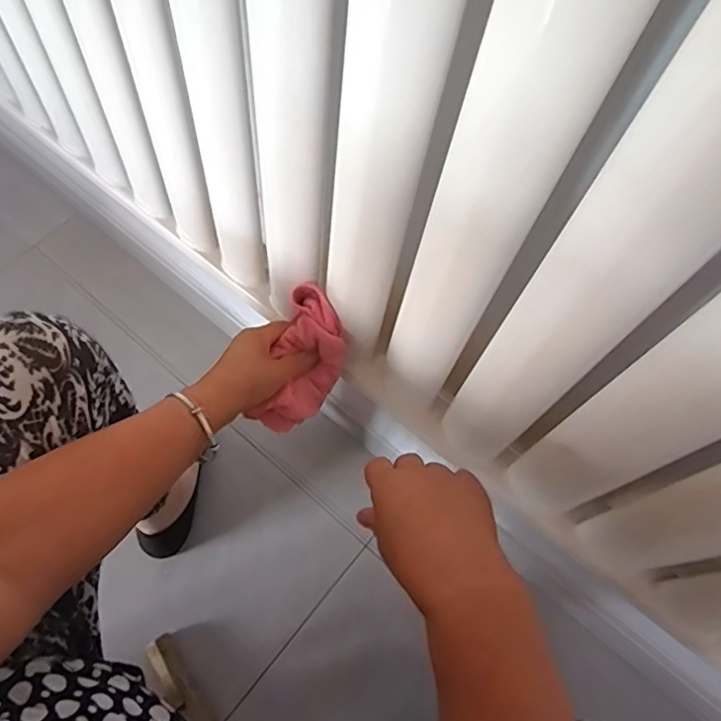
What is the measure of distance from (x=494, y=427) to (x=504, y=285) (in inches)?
6.44

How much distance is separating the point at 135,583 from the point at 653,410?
64.9cm

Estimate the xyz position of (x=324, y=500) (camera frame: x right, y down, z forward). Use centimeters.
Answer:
(-5.5, 20.4, 80.0)

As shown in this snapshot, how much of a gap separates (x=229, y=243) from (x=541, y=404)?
340 mm

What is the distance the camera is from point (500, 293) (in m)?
0.368

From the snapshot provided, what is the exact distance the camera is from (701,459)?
356 millimetres

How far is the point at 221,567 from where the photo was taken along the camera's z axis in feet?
2.472

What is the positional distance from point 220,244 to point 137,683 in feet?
1.329

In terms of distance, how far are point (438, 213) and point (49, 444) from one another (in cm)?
31.4

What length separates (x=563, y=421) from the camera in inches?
16.72

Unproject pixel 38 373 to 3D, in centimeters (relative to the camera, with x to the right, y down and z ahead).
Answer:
(-23.2, 0.9, 37.3)

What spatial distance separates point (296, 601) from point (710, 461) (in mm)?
560

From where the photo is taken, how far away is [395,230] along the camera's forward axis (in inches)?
15.45

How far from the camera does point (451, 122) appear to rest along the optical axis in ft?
0.975

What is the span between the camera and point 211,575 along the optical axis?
2.449 feet

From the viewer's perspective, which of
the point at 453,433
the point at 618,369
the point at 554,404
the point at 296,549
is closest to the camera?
the point at 618,369

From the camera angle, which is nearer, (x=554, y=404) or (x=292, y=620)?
(x=554, y=404)

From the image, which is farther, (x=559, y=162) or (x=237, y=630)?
(x=237, y=630)

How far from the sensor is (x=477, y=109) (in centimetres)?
28.1

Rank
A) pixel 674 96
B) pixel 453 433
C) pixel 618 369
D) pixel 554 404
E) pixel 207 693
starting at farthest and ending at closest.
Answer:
pixel 207 693, pixel 453 433, pixel 554 404, pixel 618 369, pixel 674 96

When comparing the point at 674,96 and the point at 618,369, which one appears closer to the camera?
the point at 674,96

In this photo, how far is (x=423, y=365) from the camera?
48.7 centimetres

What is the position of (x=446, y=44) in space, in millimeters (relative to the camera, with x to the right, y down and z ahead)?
(40, -151, 270)
